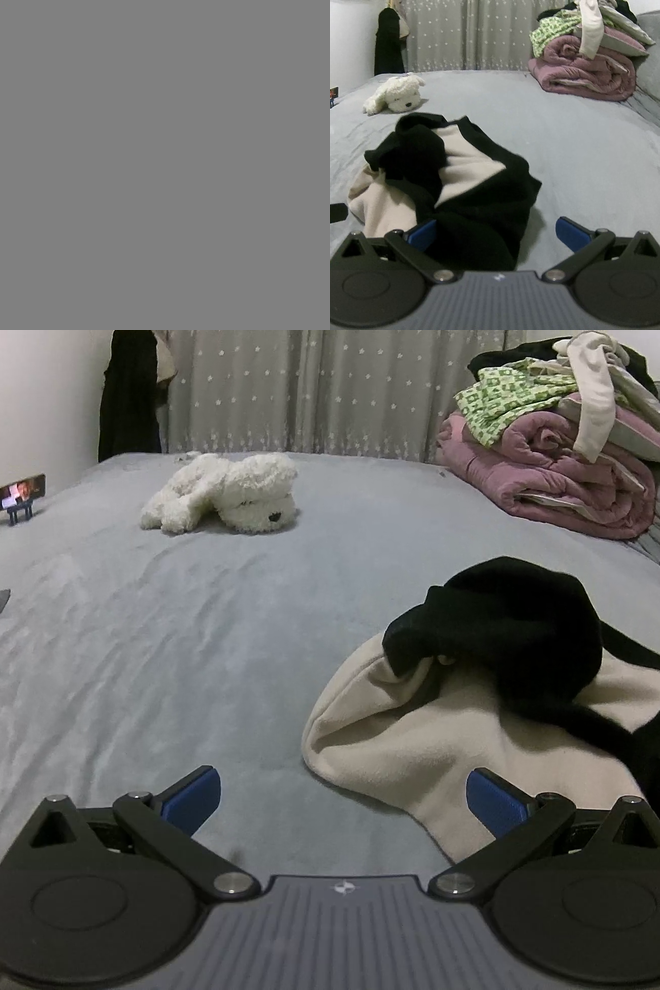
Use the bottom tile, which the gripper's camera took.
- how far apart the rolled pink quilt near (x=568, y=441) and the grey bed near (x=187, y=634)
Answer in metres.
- My estimate is 0.992 meters.
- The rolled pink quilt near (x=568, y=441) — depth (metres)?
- Estimated at 0.711 meters.
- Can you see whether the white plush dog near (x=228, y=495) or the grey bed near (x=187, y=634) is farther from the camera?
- The white plush dog is the farther one.
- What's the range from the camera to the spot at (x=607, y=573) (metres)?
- It's roughly 0.570 meters from the lens.
